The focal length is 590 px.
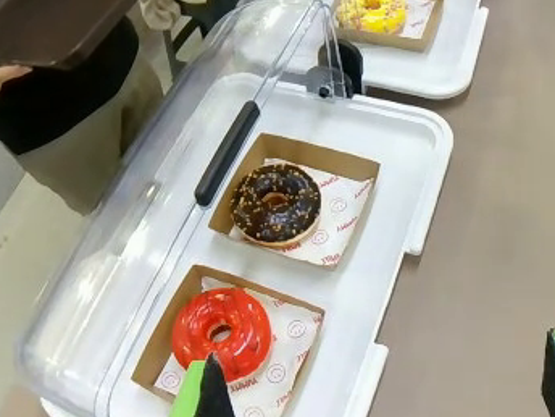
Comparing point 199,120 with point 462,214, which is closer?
point 199,120

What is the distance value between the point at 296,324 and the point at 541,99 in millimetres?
405

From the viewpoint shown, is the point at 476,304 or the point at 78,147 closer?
the point at 476,304

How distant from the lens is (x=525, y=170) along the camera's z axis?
607 millimetres

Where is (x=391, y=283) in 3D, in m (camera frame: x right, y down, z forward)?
(0.106, 0.071, 0.538)

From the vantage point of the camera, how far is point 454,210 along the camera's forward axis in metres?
0.595

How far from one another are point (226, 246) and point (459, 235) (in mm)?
238

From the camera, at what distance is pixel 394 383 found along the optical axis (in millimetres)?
508

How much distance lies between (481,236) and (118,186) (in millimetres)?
358

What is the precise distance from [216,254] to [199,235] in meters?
0.034

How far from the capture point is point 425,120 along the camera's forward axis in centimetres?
63.1

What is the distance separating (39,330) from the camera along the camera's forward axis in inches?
15.91

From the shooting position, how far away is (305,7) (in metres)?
0.538

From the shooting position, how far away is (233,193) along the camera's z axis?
1.998 ft

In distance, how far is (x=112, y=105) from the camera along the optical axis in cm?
92.4

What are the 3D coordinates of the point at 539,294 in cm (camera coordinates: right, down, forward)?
(25.5, 8.7, 53.1)

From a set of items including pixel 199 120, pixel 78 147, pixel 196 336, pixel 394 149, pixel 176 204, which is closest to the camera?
pixel 176 204

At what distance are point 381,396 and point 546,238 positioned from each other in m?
0.238

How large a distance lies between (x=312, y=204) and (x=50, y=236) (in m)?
1.352

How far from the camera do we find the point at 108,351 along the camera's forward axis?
1.246 ft

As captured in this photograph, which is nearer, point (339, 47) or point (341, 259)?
point (341, 259)

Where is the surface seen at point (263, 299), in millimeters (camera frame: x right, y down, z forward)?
(-14, 86, 552)

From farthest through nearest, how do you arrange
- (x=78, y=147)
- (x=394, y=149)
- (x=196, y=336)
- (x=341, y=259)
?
(x=78, y=147) → (x=394, y=149) → (x=341, y=259) → (x=196, y=336)
